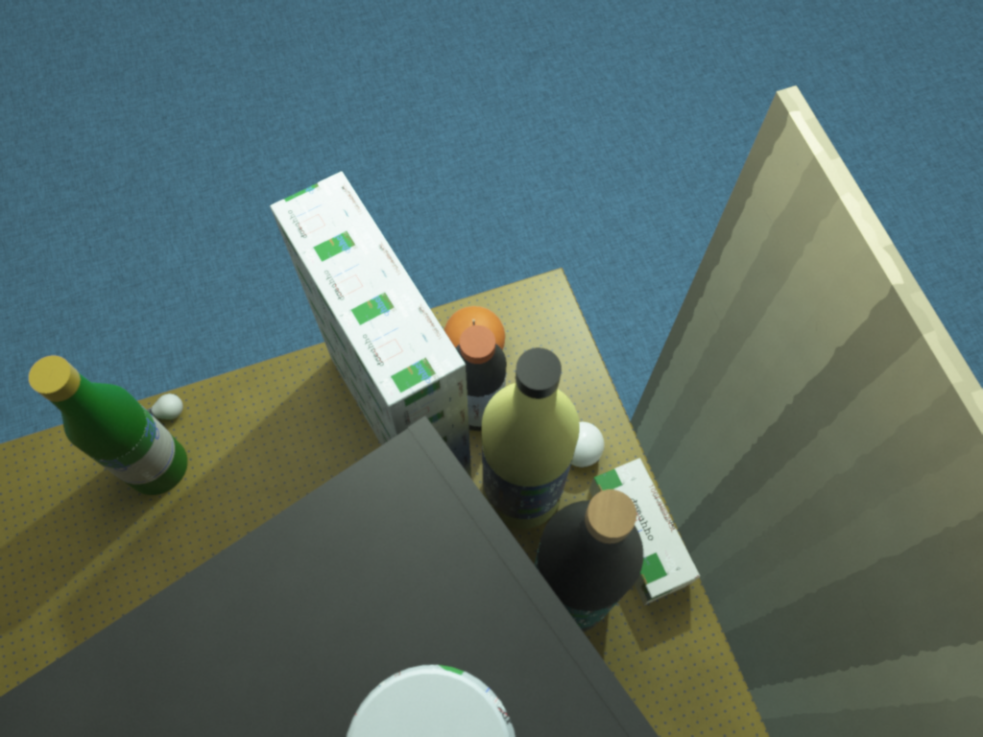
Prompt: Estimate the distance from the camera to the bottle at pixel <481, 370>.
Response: 2.5 feet

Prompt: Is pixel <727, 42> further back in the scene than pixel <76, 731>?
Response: yes

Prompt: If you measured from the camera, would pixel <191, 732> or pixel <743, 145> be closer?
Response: pixel <191, 732>

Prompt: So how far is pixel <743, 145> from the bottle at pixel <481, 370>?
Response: 4.5 feet

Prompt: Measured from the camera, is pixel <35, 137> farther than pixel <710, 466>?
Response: yes

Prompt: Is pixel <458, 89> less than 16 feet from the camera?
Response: yes

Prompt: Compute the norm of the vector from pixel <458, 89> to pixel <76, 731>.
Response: 5.5 feet

